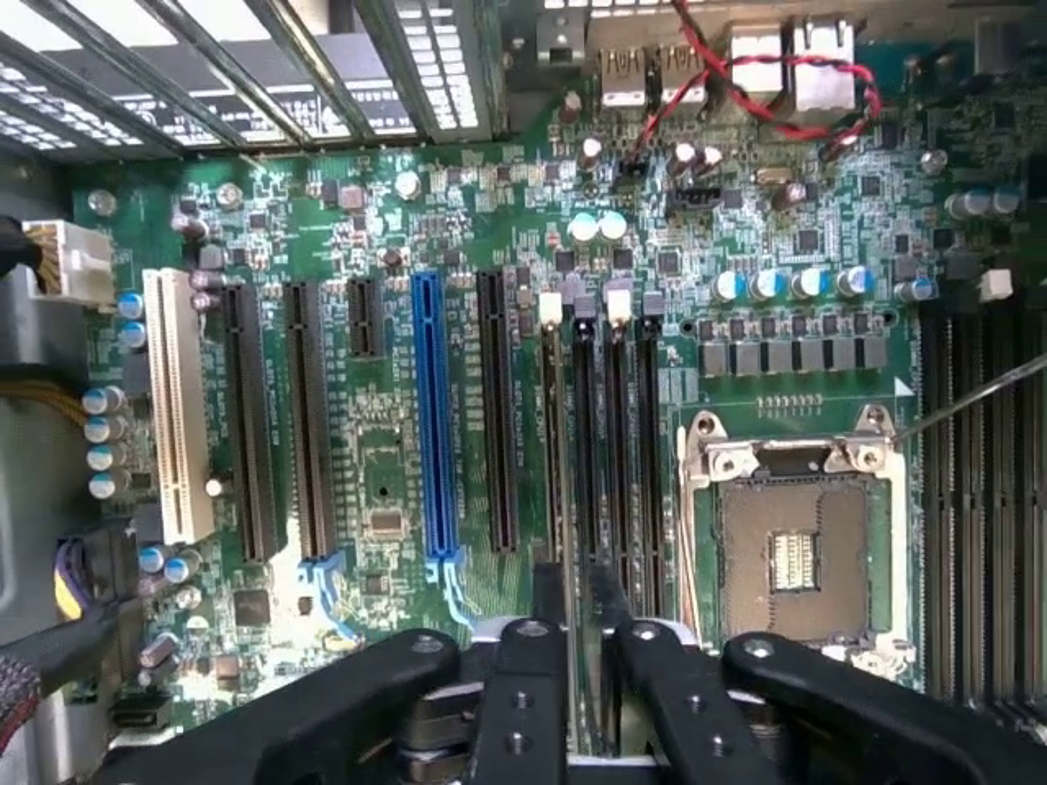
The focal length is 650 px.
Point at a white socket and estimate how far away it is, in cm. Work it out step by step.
Pixel: (172, 409)
Opposite edges: (167, 268), (190, 543)
Span in pixels = √((190 - 167)² + (543 - 268)²) = 276 px
True span ≈ 8.5 cm
Distance = focal length × true span / span in pixels = 650 × 8.5 / 276 = 20.0 cm
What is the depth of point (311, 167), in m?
0.206
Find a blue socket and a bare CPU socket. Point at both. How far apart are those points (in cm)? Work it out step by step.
Blue socket: pixel (431, 416), depth ≈ 20.4 cm
Bare CPU socket: pixel (797, 540), depth ≈ 21.2 cm
Gap across the image ≈ 12.7 cm
Depth gap = 21.2 - 20.4 = 0.8 cm
Total distance = √(gap across the image² + depth gap²) = √(12.7² + 0.8²) = 12.7 cm
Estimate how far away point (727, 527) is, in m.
0.211
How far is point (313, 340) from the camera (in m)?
0.203
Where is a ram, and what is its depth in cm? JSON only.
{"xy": [557, 475], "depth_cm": 21.0}
